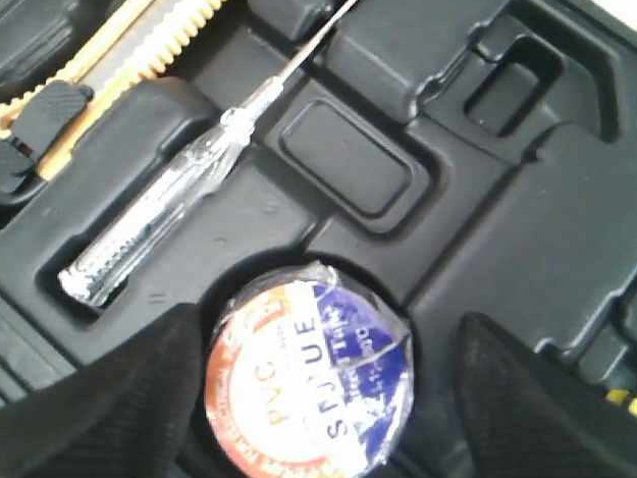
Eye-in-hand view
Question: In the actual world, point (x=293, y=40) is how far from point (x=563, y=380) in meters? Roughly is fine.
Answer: 0.12 metres

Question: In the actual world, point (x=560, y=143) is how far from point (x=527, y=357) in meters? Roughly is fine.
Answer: 0.07 metres

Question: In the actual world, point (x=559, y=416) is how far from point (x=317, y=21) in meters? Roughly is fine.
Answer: 0.12 metres

